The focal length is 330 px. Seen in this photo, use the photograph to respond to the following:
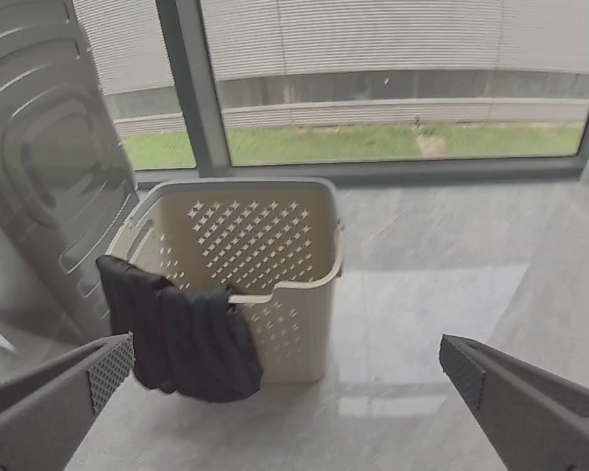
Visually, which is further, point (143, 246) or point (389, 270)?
point (389, 270)

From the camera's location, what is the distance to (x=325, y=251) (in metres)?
0.69

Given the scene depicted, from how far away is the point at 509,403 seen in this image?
7.3cm

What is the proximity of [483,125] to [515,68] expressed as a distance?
233 mm

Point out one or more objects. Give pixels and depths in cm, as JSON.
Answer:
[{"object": "washing machine", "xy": [35, 118], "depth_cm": 47.8}, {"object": "cream laundry basket", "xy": [304, 246], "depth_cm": 70.8}, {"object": "black garment", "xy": [181, 334], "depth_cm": 48.7}]

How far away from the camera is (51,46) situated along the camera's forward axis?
477mm

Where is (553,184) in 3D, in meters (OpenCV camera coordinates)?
(0.995, -0.155, 1.069)

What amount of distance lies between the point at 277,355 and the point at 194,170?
903 millimetres

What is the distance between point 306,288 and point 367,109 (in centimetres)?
83.6

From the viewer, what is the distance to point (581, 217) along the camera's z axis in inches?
36.37

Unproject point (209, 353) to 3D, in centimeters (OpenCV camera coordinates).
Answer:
(-12.6, 18.2, 48.9)

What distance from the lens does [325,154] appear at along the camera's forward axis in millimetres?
1197

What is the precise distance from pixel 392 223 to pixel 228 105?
68.4 centimetres

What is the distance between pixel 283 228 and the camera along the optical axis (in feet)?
2.25

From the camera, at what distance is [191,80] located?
2.846ft

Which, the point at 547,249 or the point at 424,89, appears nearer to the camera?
the point at 547,249

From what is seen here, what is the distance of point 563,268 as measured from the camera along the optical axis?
0.79 metres

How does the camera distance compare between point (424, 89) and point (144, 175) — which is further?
point (144, 175)
